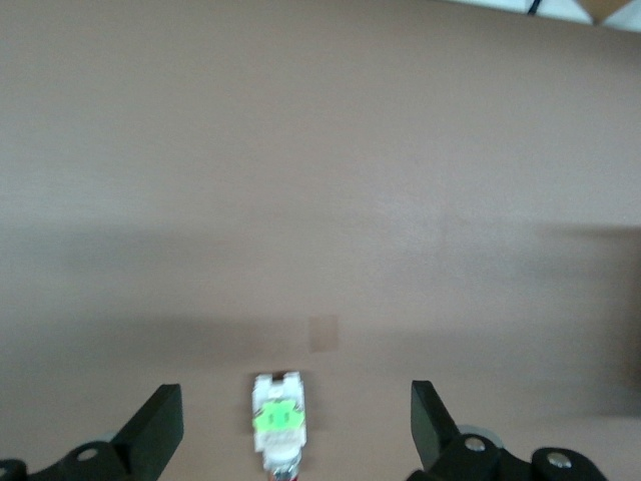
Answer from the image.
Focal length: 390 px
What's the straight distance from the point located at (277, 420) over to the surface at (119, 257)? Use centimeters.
17 cm
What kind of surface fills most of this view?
It's a plain, smooth beige surface with some soft shadows and faint reflections.
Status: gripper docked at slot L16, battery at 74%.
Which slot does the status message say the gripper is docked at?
The gripper is docked at slot L16.
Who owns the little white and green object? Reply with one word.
Unknown
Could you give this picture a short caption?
A robot gripper's black fingers reach toward a small white and green object on a plain beige surface.
